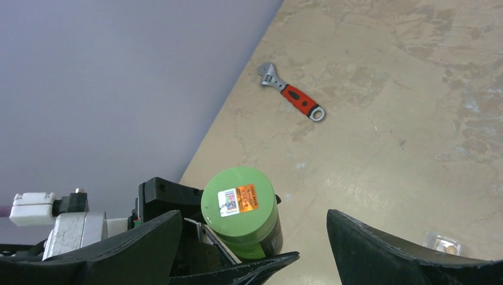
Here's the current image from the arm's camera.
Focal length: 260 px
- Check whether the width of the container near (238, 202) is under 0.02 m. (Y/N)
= N
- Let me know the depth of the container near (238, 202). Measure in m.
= 0.166
